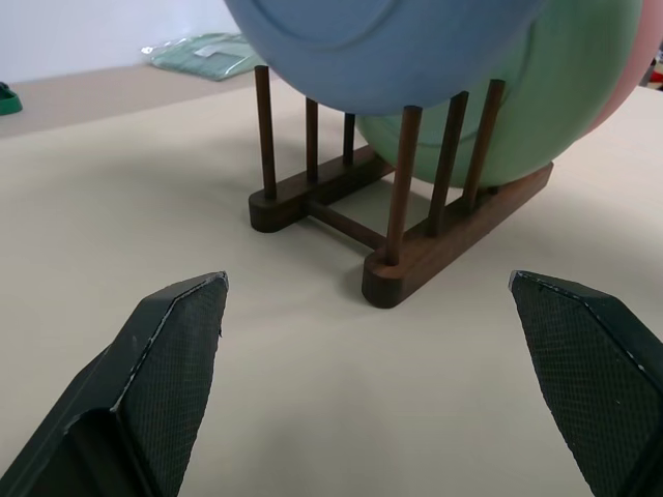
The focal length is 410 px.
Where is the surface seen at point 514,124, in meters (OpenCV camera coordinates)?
(0.099, -0.068, 0.220)

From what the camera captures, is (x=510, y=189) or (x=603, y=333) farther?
(x=510, y=189)

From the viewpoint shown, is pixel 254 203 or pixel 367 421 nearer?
pixel 367 421

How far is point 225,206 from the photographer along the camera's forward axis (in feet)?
0.926

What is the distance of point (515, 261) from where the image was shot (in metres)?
0.246

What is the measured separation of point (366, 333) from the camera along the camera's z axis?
194 mm

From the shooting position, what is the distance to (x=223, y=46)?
621 mm

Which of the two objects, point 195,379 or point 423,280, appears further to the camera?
point 423,280

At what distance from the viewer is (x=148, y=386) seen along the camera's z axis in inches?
2.46

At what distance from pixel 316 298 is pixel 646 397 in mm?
162

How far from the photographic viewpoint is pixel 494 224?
10.70 inches

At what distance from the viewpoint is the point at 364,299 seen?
21.3 centimetres

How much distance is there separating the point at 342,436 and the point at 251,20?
0.619 feet

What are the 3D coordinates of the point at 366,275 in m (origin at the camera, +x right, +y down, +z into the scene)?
(0.017, 0.013, 0.205)

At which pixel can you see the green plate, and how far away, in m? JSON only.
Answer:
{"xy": [539, 115], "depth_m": 0.213}

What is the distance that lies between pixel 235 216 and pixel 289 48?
0.393 feet

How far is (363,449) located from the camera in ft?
0.464

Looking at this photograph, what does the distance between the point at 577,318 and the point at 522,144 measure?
0.581 feet
